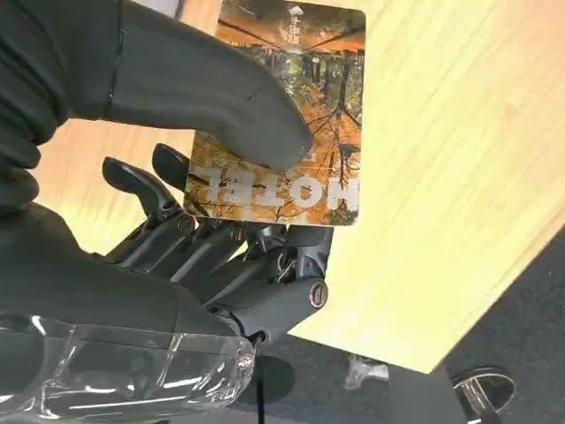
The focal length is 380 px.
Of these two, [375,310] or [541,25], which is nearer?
[541,25]

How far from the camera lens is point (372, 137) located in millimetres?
321

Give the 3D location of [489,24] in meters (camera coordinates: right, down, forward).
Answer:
(0.163, -0.148, 0.293)

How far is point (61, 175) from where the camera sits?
12.11 inches

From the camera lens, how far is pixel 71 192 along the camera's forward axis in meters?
0.313

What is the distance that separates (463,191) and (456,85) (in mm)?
99

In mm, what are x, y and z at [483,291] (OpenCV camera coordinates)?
(221, 88, 408)

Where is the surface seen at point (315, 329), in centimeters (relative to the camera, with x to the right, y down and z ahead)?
(3.5, 12.6, 40.5)

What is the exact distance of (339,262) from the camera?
371mm

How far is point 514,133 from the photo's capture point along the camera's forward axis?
0.333 meters

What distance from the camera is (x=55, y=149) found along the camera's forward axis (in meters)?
0.299

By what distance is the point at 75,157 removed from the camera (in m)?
0.303

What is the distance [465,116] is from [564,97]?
0.091 metres

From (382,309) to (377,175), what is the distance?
154 mm

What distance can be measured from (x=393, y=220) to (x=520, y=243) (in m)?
0.147

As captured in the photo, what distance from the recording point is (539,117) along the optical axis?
1.077ft

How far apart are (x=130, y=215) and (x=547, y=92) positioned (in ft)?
1.224

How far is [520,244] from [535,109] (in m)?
0.140

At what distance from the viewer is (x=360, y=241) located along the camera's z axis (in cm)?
36.4
